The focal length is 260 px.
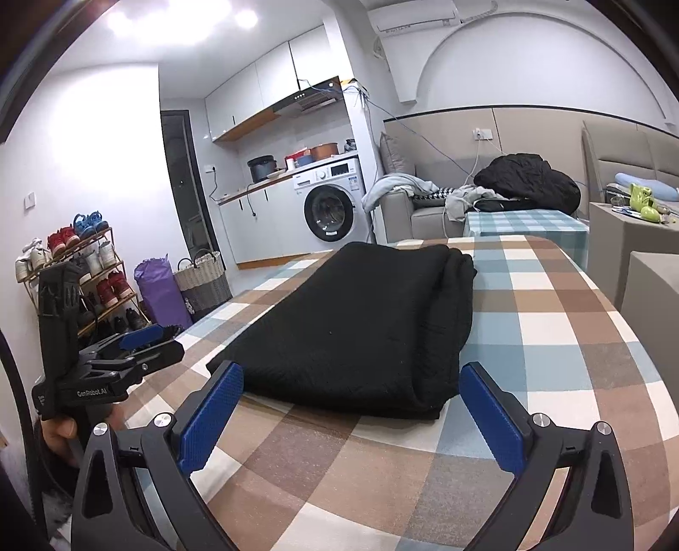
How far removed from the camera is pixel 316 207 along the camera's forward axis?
2516 millimetres

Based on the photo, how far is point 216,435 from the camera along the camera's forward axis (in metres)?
0.08

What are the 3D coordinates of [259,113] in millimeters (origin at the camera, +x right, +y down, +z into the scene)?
(-1130, -2205, 2534)

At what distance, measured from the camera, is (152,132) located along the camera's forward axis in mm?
1541

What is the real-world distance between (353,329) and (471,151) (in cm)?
284.2

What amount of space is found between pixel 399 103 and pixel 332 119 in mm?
826

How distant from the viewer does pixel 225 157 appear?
10.319ft

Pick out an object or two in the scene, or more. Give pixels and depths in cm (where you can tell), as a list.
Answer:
- woven basket (200, 280): 164.9 cm
- shoe rack (105, 273)
- purple bag (159, 288): 148.9 cm

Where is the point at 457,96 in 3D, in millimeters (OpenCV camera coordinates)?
(1174, -2159, 2092)

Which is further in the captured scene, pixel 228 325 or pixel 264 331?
pixel 228 325

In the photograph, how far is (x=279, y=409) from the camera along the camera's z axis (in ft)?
0.79

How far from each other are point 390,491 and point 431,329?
0.566 ft

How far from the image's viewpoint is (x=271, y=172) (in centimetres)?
281.8

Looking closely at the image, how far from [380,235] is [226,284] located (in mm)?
1352

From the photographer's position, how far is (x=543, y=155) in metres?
1.98

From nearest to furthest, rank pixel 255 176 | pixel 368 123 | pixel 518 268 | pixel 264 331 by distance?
pixel 264 331 < pixel 518 268 < pixel 368 123 < pixel 255 176

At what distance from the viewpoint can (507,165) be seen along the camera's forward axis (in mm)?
1653

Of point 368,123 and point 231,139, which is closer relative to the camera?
point 368,123
